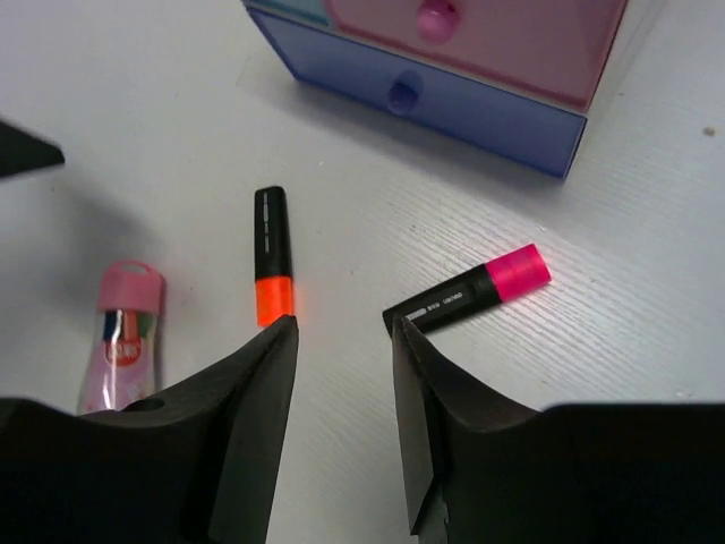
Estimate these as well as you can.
**Question:** What's the camera depth reading for the pink marker at (470, 295)? Answer in m.
**Answer:** 0.272 m

**Question:** distance the orange marker at (270, 255) and the surface at (616, 164)
Answer in m.
**Answer:** 0.237 m

**Question:** Which of the surface at (529, 58) and the surface at (616, 164) is at the front, depth-wise?
**Answer:** the surface at (529, 58)

**Question:** Not the pixel distance, the real one: how far is the pink marker at (470, 295) from the surface at (306, 330)? Answer in m.
**Answer:** 0.118 m

**Question:** Judge whether the orange marker at (270, 255) lies more than 0.16 m away from the camera.
**Answer:** yes

**Question:** Seen from the camera, which is farther off, the surface at (380, 286) or the surface at (248, 193)?
**Answer:** the surface at (248, 193)

**Question:** Tell me the distance between the surface at (529, 58) and the surface at (380, 286). Answer in m.
**Answer:** 0.162 m

